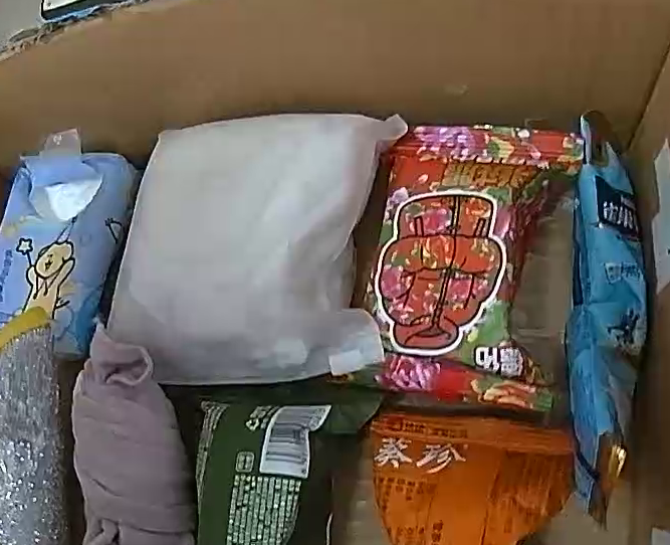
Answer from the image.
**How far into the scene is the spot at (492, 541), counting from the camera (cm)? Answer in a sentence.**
The distance between the lens and the spot at (492, 541) is 17.0cm.

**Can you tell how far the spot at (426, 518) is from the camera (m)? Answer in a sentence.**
In this image, the depth of the spot at (426, 518) is roughly 0.184m.

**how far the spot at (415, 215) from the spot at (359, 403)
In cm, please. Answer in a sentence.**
distance from the spot at (415, 215) to the spot at (359, 403) is roughly 6.9cm

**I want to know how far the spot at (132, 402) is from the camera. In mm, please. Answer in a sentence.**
Measured from the camera, the spot at (132, 402) is 218mm away.

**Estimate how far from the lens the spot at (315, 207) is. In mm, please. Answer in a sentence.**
The depth of the spot at (315, 207) is 219mm.

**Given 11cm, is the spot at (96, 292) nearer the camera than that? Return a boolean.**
false

